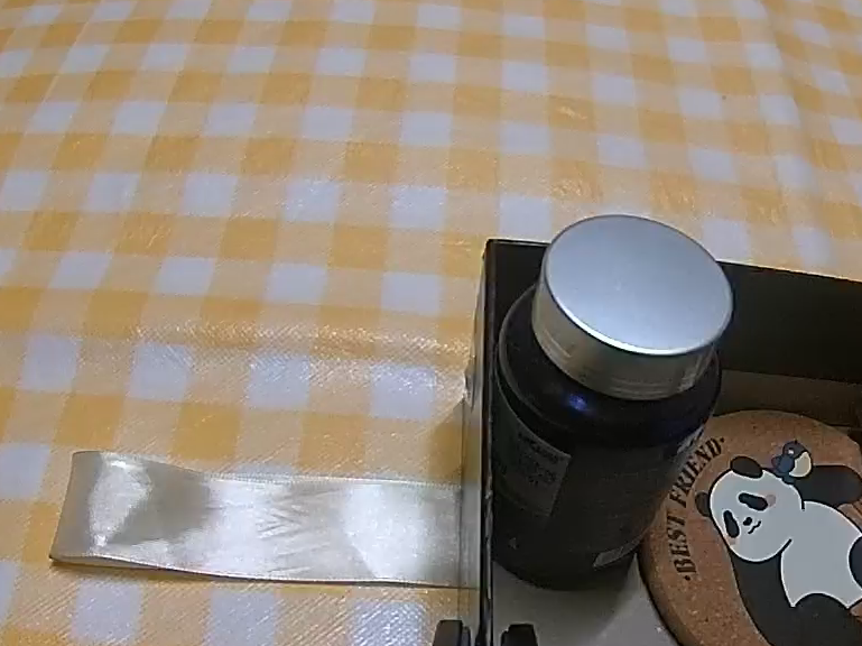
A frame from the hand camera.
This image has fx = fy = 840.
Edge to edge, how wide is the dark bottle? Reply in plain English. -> Something like 4.7 cm.
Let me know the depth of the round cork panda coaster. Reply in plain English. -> I'd say 23.7 cm.
